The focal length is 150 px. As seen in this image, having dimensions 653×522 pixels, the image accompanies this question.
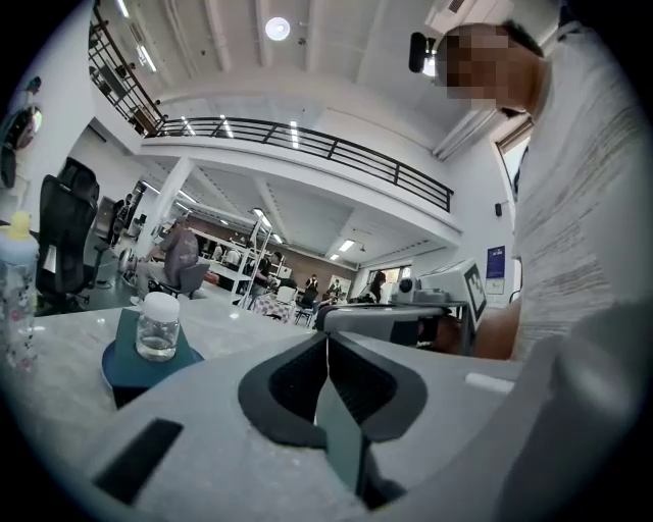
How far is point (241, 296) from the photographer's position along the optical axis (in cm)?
242.5

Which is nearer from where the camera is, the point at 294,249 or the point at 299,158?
the point at 299,158

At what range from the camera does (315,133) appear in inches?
100.40

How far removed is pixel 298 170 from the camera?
222.4 centimetres

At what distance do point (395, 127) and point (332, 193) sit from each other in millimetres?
2777

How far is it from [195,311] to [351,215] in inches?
119.85

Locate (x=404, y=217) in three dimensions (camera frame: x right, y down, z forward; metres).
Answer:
(1.279, -0.658, 2.312)

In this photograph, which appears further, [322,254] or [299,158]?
[322,254]

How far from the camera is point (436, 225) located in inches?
93.39

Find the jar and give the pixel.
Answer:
(158,326)

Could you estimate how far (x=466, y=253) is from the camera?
2.16 m

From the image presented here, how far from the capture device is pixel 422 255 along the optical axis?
340.7 cm

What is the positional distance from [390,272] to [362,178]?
12.797 ft

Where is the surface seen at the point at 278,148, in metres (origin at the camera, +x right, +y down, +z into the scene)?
(-0.791, -1.805, 2.155)

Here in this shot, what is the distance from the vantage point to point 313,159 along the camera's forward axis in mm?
2187

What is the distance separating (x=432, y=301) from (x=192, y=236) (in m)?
2.32

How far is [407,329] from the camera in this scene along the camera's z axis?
10.3 cm

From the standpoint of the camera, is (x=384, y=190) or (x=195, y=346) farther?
(x=384, y=190)
